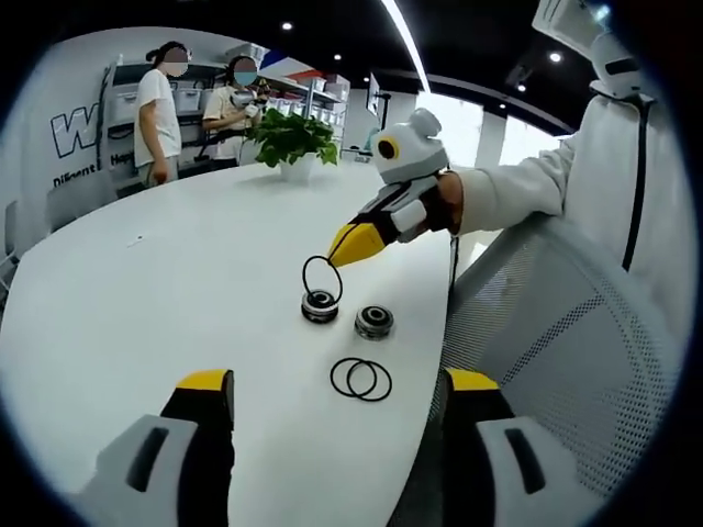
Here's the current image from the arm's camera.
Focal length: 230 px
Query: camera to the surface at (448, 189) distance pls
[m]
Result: 0.230 m
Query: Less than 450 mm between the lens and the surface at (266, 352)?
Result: Yes
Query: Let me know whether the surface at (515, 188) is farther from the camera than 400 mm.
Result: No
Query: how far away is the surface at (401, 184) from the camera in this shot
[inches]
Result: 9.7 in
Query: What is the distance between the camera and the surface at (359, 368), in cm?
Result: 20.9 cm
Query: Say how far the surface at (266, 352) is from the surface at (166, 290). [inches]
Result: 7.4 in
